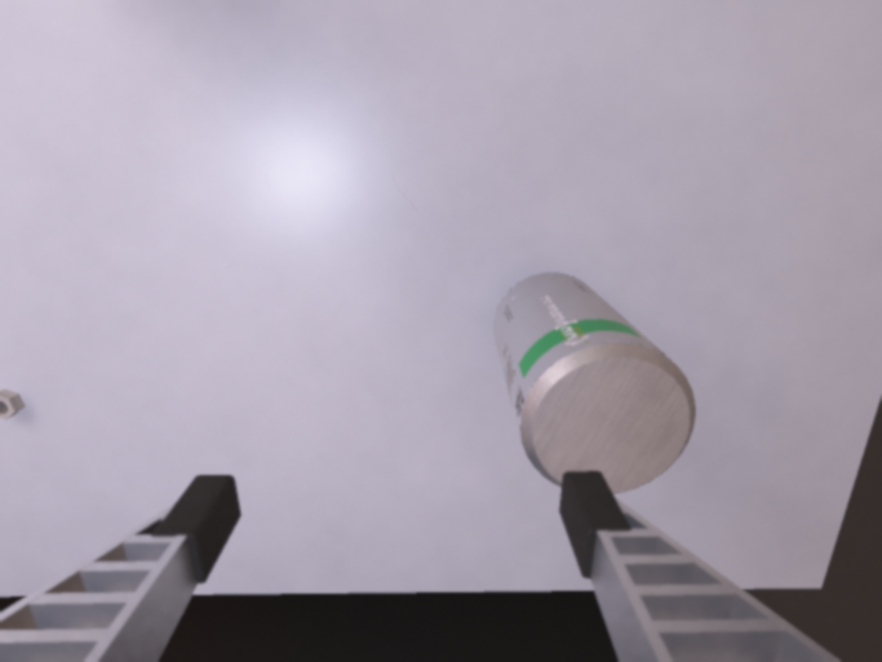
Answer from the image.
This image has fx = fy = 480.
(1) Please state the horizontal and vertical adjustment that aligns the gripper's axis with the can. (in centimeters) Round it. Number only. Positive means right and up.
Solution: (+7, +1)
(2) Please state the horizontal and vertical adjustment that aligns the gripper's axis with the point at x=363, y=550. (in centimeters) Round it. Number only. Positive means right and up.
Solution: (-4, -18)
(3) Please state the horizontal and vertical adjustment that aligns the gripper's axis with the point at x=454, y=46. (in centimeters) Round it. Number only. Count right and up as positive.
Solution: (+2, +14)
